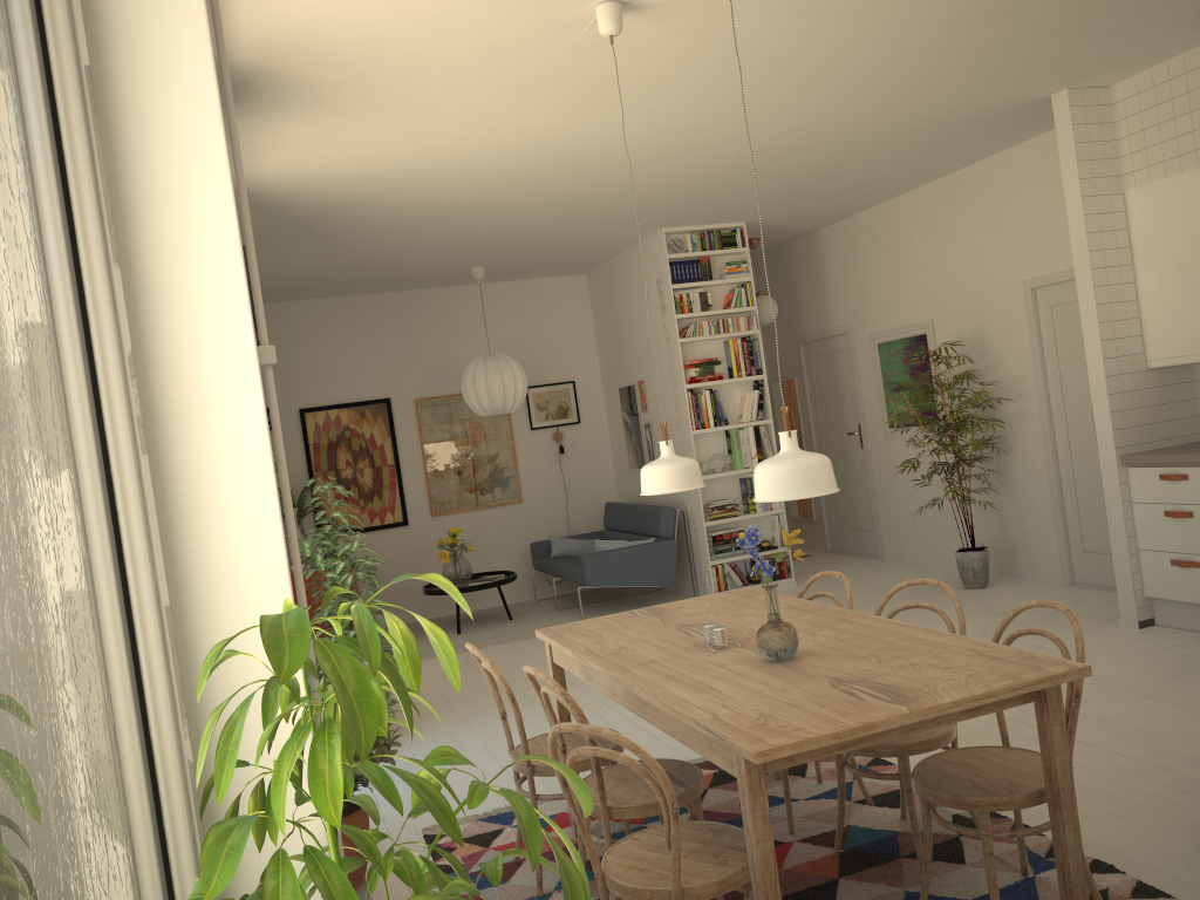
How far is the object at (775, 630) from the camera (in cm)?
292.5
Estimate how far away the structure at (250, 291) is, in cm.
382.1
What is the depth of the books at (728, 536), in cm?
814.7
